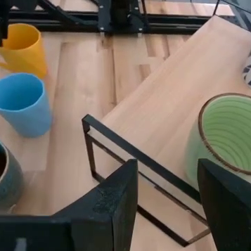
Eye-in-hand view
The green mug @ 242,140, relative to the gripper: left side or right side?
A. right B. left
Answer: A
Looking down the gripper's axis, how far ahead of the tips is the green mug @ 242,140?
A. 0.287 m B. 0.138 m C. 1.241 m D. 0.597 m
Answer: B
